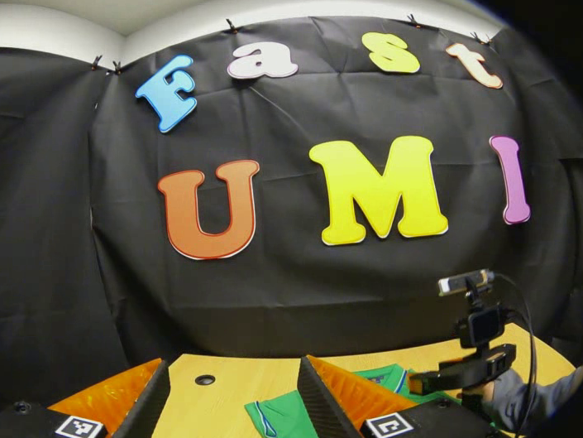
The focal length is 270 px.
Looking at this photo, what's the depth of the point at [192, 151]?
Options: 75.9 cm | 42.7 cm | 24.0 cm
75.9 cm
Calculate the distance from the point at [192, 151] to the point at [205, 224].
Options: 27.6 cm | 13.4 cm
27.6 cm
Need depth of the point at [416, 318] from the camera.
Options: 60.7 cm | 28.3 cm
60.7 cm
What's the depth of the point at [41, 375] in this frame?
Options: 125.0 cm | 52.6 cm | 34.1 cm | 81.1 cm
34.1 cm
